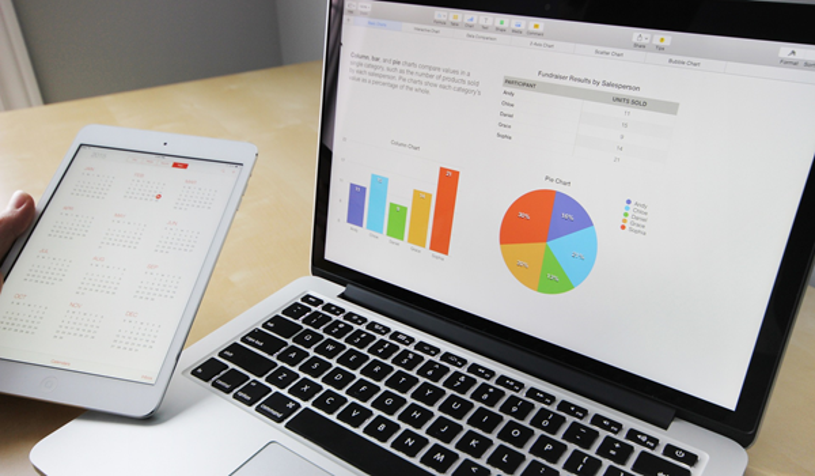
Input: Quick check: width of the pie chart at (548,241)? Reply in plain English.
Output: The breadth of the pie chart at (548,241) is about 6.4 cm.
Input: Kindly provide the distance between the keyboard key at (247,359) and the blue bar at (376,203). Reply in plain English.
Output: The keyboard key at (247,359) and the blue bar at (376,203) are 13.6 cm apart.
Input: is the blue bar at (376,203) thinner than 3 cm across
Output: Yep.
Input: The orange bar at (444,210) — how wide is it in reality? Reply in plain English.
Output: A gripper closing on the orange bar at (444,210) needs an opening of about 1.3 cm.
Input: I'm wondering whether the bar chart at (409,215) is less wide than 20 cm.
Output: Yep.
